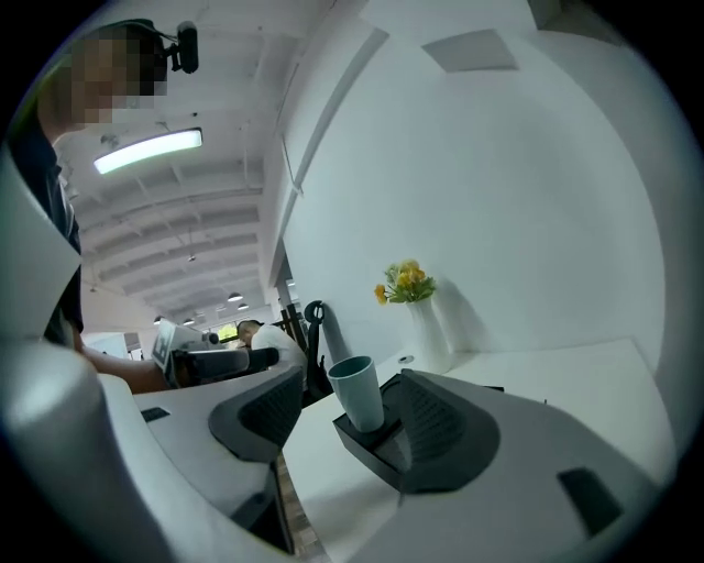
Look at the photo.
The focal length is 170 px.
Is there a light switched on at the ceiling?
Yes, a long ceiling light is glowing.
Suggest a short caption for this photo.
Gripper reaching toward a tabletop cup
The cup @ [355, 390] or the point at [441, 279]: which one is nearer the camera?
The cup @ [355, 390].
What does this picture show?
A fisheye view of a gripper's dark jaws near a cup on a white table, with a vase of flowers by the wall and people in a bright, white room.
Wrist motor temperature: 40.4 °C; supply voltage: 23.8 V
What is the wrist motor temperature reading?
40.4 °C
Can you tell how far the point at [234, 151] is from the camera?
About 164.7 cm.
